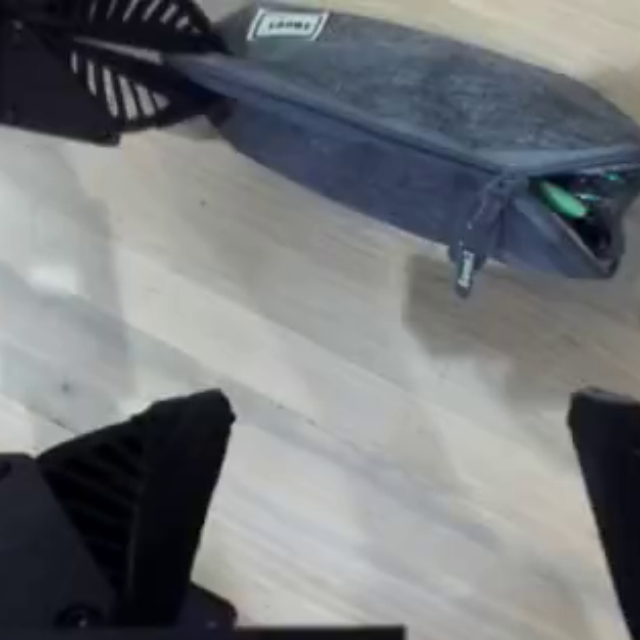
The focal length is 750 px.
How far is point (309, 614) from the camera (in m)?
0.490
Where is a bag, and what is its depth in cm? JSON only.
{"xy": [446, 135], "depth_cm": 31.2}
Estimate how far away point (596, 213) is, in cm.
32.7
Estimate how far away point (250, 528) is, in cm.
48.6
